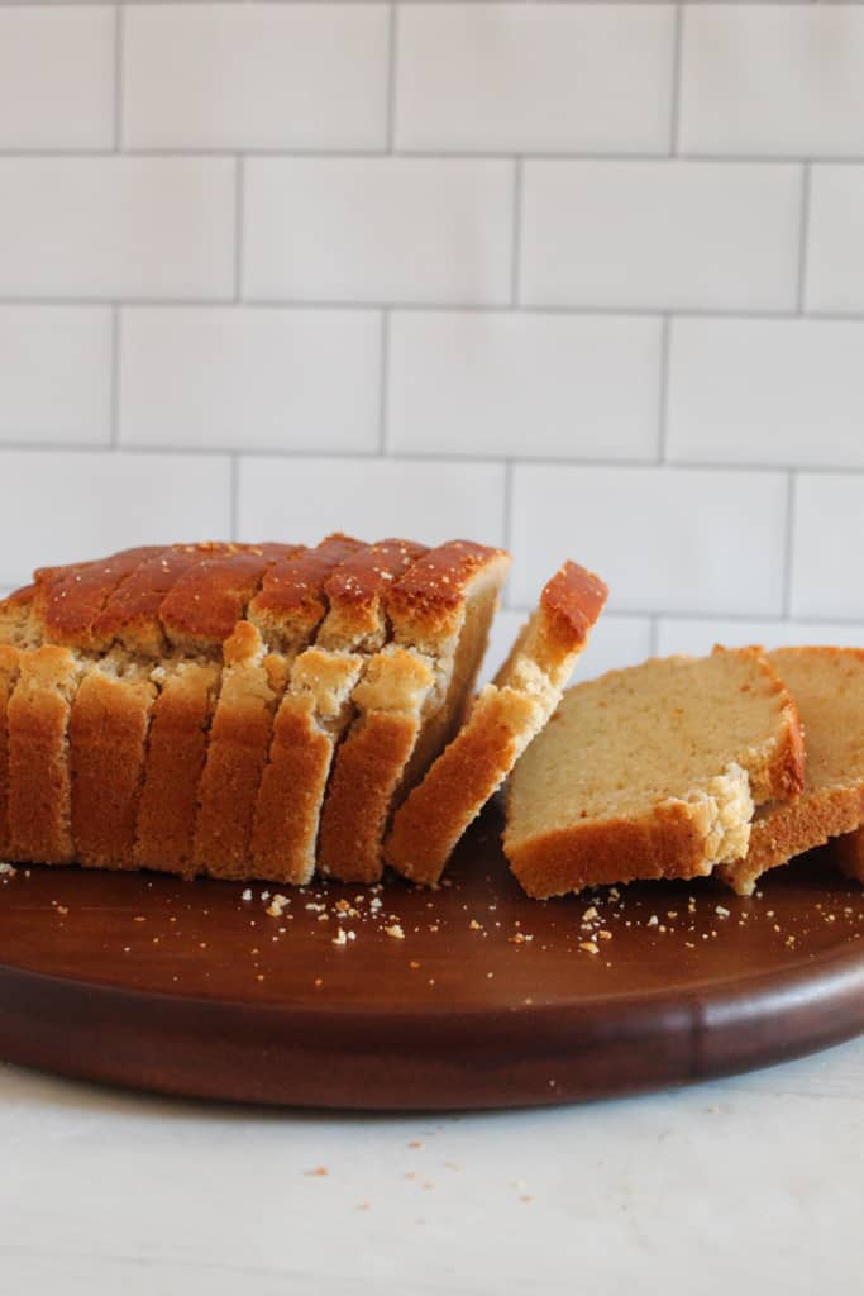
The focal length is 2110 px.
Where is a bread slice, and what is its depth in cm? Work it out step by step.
Pixel: (321, 708)
Endpoints: (265, 876), (378, 542)
Span in the image = √((378 − 265)² + (876 − 542)²) = 353 px
True span ≈ 8.9 cm
Distance from the camera = focal length × true span ÷ span in the image = 2110 × 8.9 ÷ 353 = 53.2 cm
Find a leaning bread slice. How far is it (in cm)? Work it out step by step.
Pixel: (258, 700)
Endpoints: (204, 871), (328, 537)
Span in the image = √((328 − 204)² + (871 − 537)²) = 356 px
True span ≈ 9.1 cm
Distance from the camera = focal length × true span ÷ span in the image = 2110 × 9.1 ÷ 356 = 53.9 cm
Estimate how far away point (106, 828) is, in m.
0.544
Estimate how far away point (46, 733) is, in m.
0.541
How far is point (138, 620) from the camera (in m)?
0.540
